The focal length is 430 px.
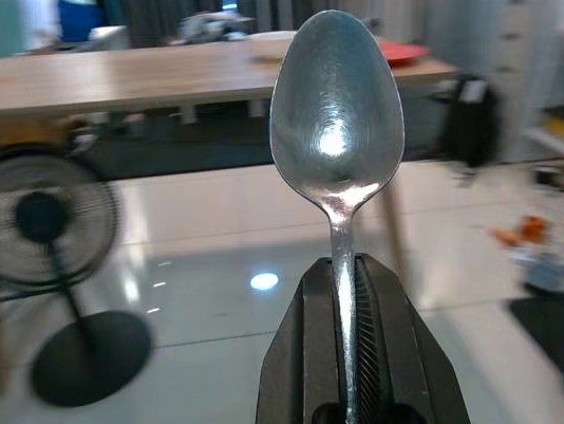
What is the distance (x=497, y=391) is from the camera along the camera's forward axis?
0.91 metres

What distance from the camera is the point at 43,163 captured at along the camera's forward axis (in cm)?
90.0

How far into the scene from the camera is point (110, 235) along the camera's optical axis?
3.062 feet

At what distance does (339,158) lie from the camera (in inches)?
4.80

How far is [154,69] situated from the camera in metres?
0.93

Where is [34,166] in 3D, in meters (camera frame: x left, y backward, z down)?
(0.514, -0.898, -0.094)

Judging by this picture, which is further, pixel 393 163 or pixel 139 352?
pixel 139 352

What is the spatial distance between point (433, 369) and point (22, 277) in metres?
0.99

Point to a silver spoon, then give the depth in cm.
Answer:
[338,125], 12.2 cm

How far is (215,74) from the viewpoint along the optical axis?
88.5 cm

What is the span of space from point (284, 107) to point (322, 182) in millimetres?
26

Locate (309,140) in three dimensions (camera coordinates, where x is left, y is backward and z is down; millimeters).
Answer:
(-8, -124, -21)

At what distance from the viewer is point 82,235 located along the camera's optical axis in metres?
0.93

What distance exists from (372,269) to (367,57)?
0.221ft

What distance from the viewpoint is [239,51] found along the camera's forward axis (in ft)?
3.37

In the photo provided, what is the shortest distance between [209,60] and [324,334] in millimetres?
982

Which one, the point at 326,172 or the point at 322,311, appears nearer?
the point at 322,311

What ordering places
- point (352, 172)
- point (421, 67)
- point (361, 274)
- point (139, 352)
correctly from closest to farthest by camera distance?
point (361, 274) < point (352, 172) < point (421, 67) < point (139, 352)
